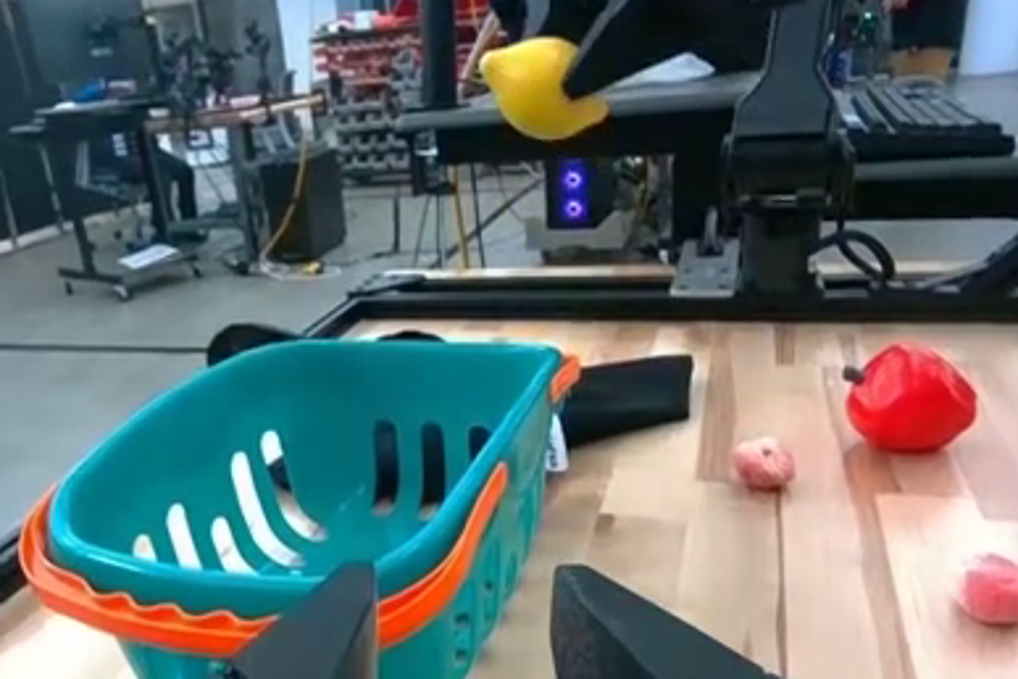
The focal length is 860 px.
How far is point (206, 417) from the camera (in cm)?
40.1
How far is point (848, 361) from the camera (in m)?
0.593
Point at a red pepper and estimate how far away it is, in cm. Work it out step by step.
Pixel: (911, 403)
Endpoints: (910, 346), (910, 451)
Size in the image = 451 - 346 = 105 px
Actual size ≈ 5.7 cm
Distance = focal length * actual size / size in the image = 860 * 5.7 / 105 = 46.7 cm
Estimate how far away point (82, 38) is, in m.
4.965
